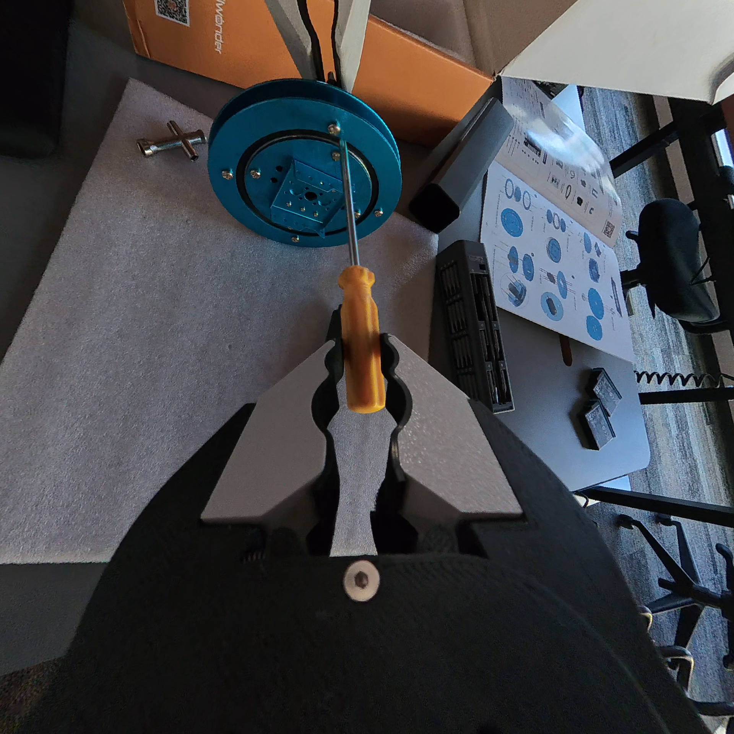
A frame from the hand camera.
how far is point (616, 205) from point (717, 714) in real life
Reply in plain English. Best guess: 65.0cm.
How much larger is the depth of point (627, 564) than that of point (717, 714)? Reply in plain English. My estimate is 120.4cm.
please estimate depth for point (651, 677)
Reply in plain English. The depth is 4.3cm.
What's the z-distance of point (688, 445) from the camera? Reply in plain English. The depth is 200.0cm.
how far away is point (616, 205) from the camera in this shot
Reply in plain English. Roughly 51.0cm.
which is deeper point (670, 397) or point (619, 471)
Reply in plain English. Point (670, 397) is further away.
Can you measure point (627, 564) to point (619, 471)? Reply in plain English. ~165.5cm
